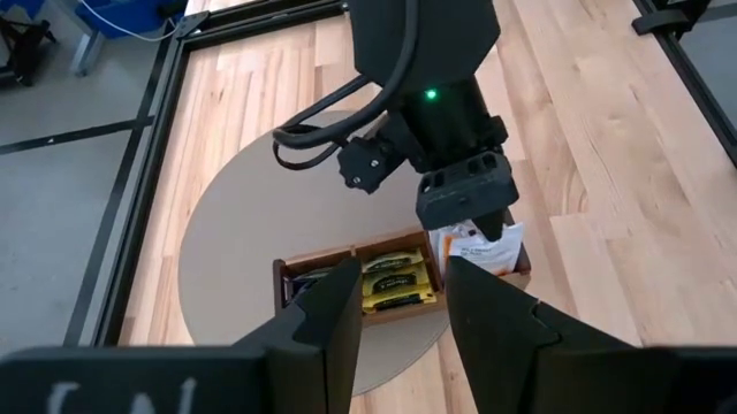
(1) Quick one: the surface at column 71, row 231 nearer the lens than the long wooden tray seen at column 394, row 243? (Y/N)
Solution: N.
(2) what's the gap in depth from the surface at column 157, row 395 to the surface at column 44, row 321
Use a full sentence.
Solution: The surface at column 44, row 321 is farther from the camera than the surface at column 157, row 395 by 150 cm.
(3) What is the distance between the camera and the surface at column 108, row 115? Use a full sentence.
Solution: As far as I can tell, the surface at column 108, row 115 is 208 cm from the camera.
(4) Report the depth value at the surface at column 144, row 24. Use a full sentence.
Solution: In camera coordinates, the surface at column 144, row 24 has a depth of 230 cm.
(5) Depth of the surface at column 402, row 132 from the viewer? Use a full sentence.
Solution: Relative to the camera, the surface at column 402, row 132 sits at a depth of 25 cm.
